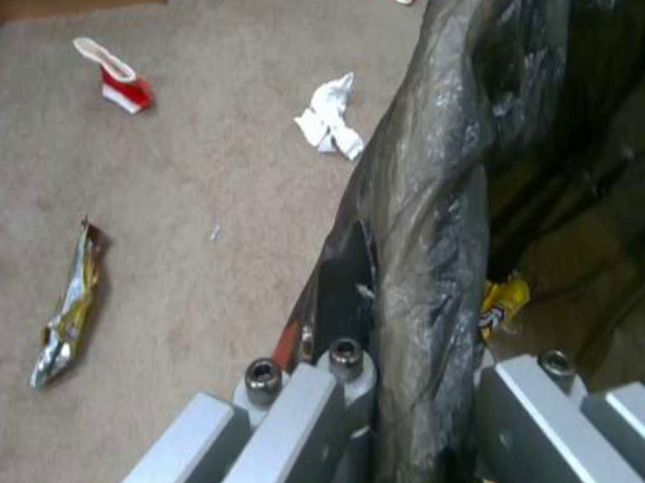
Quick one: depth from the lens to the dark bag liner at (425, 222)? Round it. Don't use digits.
Four inches.
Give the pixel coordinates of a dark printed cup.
Dark printed cup not found.
